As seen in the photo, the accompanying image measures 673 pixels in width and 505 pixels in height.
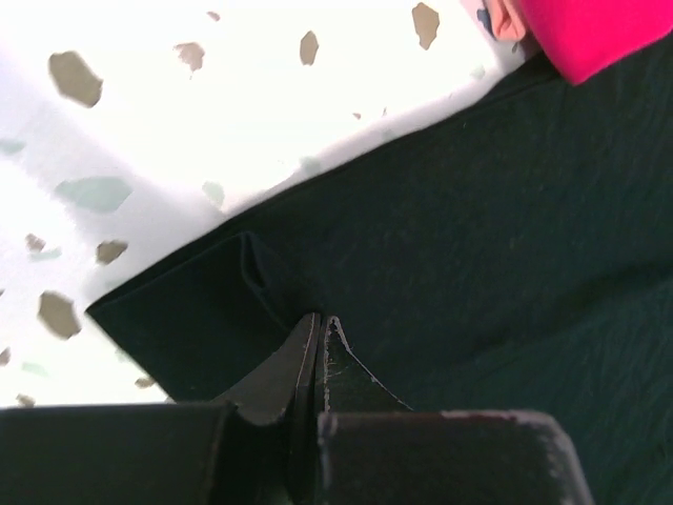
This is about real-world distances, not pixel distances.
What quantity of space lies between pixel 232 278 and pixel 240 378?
0.167ft

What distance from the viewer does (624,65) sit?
0.236m

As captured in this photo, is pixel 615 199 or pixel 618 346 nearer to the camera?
pixel 615 199

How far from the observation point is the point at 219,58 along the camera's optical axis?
0.160 meters

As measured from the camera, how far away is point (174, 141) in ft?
0.533

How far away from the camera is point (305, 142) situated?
0.597ft

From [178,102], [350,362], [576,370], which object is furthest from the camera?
[576,370]

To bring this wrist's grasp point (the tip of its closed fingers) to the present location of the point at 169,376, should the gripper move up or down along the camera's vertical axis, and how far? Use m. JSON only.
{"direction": "down", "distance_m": 0.030}

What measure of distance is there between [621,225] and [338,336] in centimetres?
24.5

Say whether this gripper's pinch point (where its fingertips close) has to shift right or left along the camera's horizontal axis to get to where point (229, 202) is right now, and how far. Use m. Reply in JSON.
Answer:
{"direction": "left", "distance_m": 0.041}

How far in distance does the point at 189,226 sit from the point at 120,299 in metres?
0.041

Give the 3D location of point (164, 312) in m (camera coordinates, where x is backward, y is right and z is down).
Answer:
(-0.175, -0.076, 0.024)

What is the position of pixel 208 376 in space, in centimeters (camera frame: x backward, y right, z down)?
(-19.0, -6.3, 5.6)

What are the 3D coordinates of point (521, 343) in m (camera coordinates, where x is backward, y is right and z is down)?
(-0.266, 0.116, 0.057)

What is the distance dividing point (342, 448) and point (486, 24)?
222mm

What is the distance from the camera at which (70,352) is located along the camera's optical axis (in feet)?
0.556

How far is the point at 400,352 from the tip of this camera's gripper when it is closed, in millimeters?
100

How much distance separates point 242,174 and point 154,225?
0.042 m

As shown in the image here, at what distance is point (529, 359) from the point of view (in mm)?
274

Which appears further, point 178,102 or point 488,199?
point 488,199

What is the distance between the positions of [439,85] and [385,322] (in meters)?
0.125

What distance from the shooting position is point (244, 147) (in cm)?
17.3

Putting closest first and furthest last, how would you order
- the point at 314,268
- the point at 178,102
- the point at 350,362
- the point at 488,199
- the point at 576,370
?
the point at 350,362
the point at 178,102
the point at 314,268
the point at 488,199
the point at 576,370

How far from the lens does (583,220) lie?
10.09 inches

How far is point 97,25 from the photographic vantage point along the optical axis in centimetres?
14.4

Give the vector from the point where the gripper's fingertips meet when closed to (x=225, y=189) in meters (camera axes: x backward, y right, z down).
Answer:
(-0.027, -0.042, -0.053)

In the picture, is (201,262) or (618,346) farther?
(618,346)
